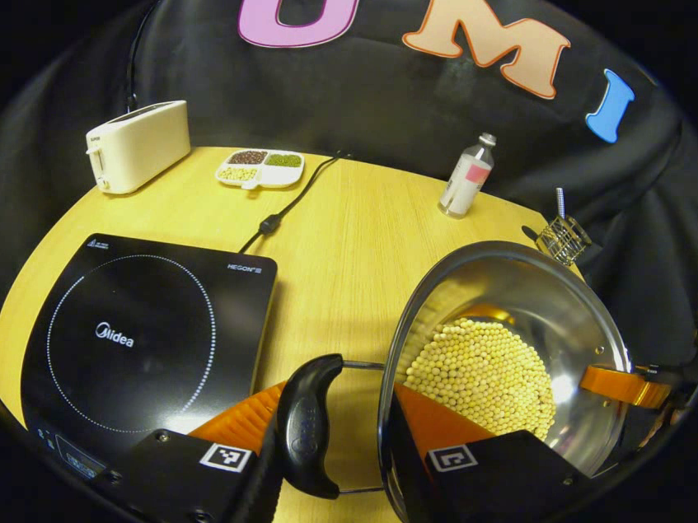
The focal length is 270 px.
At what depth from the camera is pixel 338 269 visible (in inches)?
12.67

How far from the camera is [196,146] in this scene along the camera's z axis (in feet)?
1.798

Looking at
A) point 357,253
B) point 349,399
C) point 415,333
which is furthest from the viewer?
point 357,253

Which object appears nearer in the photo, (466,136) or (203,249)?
(203,249)

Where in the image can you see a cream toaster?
[137, 145]

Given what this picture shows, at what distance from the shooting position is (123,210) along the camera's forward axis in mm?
335

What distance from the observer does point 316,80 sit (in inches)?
16.55

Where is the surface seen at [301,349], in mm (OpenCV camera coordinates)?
(-46, 96, 238)

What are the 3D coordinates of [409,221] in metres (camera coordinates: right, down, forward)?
(0.099, -0.074, 0.422)

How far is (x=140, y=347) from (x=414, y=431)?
0.203 metres

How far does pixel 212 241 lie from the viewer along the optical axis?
1.041 feet

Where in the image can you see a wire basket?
[564,238]

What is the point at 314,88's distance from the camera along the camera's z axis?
43.7cm

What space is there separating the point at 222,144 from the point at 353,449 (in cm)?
73.1

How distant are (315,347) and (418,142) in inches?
20.17

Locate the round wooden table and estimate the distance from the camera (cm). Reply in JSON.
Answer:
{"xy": [349, 244], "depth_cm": 35.8}

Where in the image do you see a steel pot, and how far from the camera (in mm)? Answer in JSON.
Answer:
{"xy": [539, 301], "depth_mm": 197}

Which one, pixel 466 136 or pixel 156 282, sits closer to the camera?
pixel 156 282

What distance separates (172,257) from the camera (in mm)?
218

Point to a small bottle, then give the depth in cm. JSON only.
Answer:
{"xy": [466, 178], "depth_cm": 40.5}

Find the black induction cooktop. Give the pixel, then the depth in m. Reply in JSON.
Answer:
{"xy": [142, 343], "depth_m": 0.152}

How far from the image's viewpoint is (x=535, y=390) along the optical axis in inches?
6.73

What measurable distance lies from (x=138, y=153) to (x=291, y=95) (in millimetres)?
338
